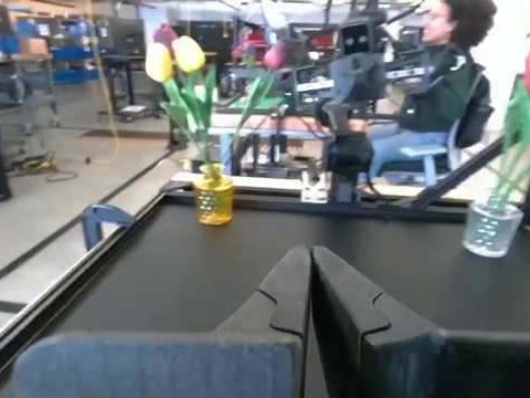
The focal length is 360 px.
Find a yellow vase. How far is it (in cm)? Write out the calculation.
Position in the image: (212, 187)
Edge pixels: (214, 164), (214, 224)
Span in the image = 224 - 164 = 60 px
Physical span ≈ 10.9 cm
Depth = focal length × physical span / span in the image = 360 × 10.9 / 60 = 65.4 cm
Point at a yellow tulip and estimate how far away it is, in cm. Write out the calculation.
Position in the image: (190, 55)
Edge pixels: (180, 37), (196, 69)
Span in the image = √((196 - 180)² + (69 - 37)²) = 36 px
Physical span ≈ 4.6 cm
Depth = focal length × physical span / span in the image = 360 × 4.6 / 36 = 46.0 cm
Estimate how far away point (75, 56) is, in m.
4.654
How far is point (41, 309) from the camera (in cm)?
41.0
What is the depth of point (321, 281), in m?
0.086
